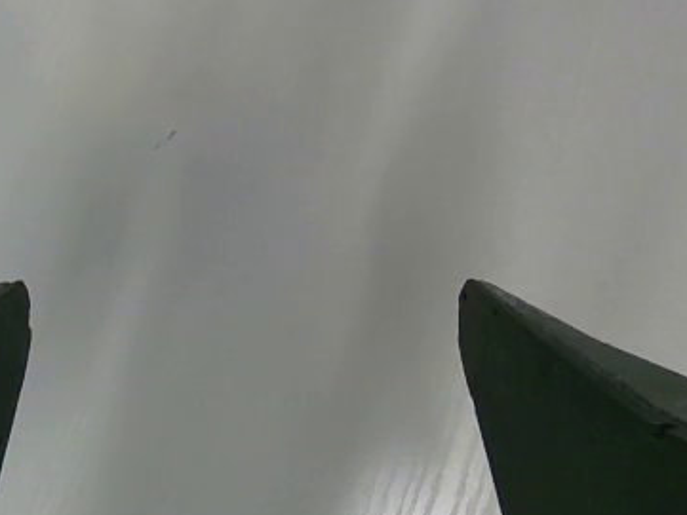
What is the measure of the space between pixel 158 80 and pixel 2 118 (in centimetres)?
6.0

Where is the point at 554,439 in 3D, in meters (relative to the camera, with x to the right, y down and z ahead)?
(0.029, 0.025, 0.109)

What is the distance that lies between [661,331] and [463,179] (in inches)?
3.06

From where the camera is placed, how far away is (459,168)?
0.839 ft

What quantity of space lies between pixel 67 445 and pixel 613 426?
19.8 cm

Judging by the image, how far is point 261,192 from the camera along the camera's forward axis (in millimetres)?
254

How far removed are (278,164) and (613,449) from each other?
0.588 feet

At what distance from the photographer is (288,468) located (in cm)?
24.2

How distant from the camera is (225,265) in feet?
0.822

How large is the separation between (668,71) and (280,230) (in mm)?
141

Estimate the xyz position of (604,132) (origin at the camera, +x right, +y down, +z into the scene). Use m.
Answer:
(0.086, -0.042, 0.258)

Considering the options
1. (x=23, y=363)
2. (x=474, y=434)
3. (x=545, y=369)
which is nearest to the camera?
(x=545, y=369)

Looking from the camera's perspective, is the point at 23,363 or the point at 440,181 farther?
the point at 440,181

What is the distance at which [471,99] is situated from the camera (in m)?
0.259

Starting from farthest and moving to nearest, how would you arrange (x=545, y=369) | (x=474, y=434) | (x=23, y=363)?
(x=474, y=434), (x=23, y=363), (x=545, y=369)

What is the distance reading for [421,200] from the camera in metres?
0.254

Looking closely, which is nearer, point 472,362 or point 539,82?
point 472,362

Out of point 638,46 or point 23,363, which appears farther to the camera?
point 638,46

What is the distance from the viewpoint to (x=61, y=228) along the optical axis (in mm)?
251

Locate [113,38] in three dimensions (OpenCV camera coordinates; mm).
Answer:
(-84, -80, 261)

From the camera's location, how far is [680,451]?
0.079 meters

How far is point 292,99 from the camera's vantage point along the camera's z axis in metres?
0.258

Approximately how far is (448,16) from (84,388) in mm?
180
